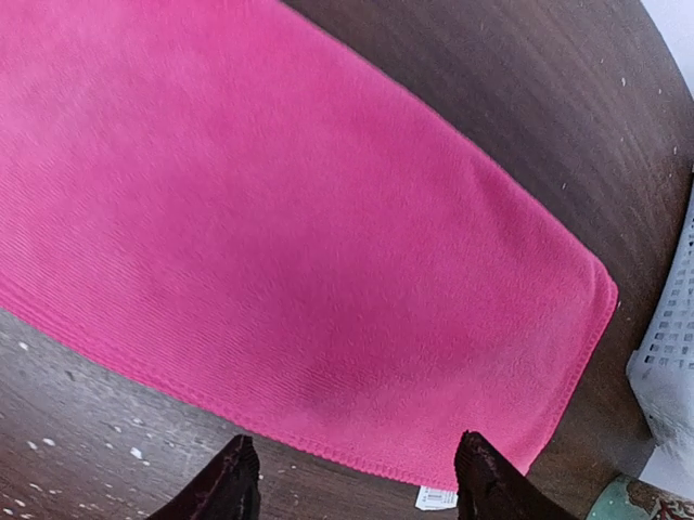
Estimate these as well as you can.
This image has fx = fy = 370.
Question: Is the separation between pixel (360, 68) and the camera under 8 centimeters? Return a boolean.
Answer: false

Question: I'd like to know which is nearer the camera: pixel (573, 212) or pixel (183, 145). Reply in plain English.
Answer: Looking at pixel (573, 212) and pixel (183, 145), what sits nearer the lens is pixel (183, 145).

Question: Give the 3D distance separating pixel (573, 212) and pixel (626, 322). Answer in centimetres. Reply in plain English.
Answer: A string stretched from pixel (573, 212) to pixel (626, 322) would measure 11.2 centimeters.

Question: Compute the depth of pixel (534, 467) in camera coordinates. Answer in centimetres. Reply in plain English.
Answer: Pixel (534, 467) lies at roughly 19.5 centimeters from the camera.

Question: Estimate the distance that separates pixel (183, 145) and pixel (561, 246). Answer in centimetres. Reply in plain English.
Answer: The direct distance between pixel (183, 145) and pixel (561, 246) works out to 17.8 centimeters.

